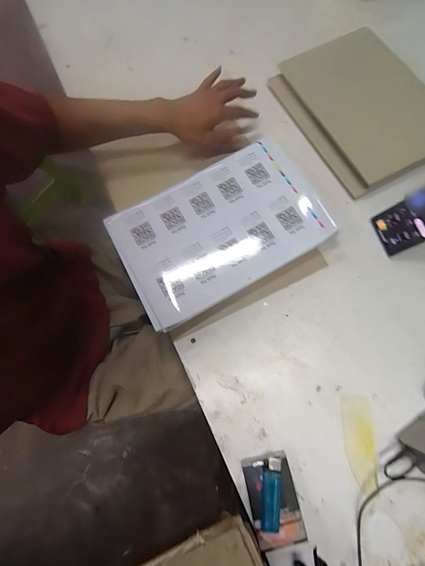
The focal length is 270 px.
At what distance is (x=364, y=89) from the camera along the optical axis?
0.538 metres

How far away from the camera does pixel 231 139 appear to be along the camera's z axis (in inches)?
18.96

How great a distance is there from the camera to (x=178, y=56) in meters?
0.668

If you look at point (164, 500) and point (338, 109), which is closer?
point (338, 109)

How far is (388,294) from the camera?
16.89 inches

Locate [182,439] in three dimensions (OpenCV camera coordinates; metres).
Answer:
(-0.111, 0.581, 1.026)

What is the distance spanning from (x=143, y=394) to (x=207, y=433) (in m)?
0.678

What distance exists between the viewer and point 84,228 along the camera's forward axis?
0.575m

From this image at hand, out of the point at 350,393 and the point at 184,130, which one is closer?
the point at 350,393

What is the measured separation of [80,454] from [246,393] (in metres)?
0.945

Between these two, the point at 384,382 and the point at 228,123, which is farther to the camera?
the point at 228,123

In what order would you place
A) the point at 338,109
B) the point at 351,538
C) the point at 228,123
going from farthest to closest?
the point at 338,109 → the point at 228,123 → the point at 351,538

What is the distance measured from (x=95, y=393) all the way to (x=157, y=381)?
10.5 cm

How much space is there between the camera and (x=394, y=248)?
43.5 cm

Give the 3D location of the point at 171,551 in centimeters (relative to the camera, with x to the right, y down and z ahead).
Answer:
(-4.3, 28.2, 29.1)

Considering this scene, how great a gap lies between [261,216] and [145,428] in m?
0.949

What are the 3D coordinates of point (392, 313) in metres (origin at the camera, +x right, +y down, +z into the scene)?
(0.281, 0.048, 0.420)

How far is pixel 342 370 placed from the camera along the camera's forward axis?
40.0 centimetres

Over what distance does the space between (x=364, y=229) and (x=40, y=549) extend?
4.507 feet

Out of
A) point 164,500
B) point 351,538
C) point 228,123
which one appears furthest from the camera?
point 164,500

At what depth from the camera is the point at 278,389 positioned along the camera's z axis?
40.3 centimetres

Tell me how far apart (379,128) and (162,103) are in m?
0.489

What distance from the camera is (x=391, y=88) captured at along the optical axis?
1.686ft
